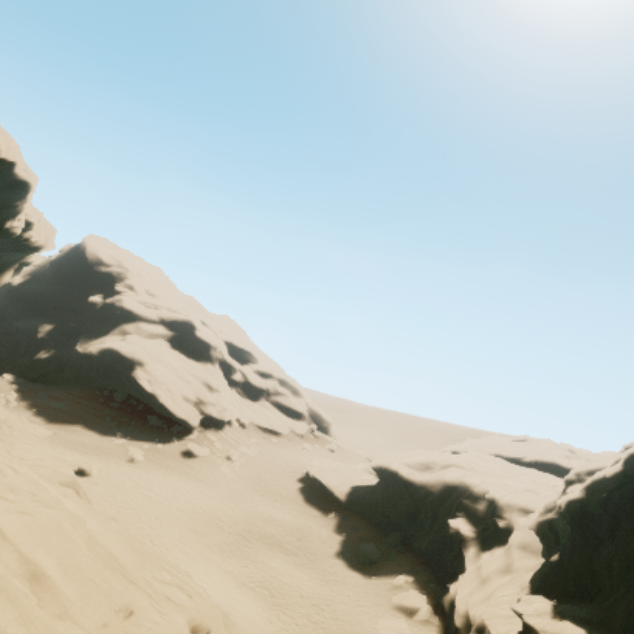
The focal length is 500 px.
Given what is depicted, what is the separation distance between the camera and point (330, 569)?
1196 inches

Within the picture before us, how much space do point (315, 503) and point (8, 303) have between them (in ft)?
149

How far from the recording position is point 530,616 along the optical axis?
634 inches

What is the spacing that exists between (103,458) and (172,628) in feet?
110

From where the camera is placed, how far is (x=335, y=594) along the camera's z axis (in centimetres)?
2752

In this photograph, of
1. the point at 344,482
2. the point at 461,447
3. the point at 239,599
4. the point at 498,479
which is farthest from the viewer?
the point at 461,447

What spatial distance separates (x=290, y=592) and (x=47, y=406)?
29.9 meters

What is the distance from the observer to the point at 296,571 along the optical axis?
2934 cm

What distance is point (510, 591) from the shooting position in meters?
22.0

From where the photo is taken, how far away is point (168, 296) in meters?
67.8

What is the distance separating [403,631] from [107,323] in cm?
4476

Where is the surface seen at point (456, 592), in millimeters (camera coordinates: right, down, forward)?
(6756, 13806, 25369)

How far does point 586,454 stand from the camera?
161 feet

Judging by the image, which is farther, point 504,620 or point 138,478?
point 138,478

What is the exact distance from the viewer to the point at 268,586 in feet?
86.2

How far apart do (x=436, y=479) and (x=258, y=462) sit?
1944 centimetres

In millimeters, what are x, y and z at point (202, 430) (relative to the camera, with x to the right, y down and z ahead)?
(-11522, 11175, 47540)

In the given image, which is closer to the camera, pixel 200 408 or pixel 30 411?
pixel 30 411

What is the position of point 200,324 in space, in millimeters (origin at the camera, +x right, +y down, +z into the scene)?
(-14360, 1028, 58621)

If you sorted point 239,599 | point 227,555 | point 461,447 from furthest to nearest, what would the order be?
point 461,447, point 227,555, point 239,599

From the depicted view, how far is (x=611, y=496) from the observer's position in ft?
54.3

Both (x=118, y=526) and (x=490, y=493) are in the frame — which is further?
(x=490, y=493)

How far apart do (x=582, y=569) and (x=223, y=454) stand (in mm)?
33612
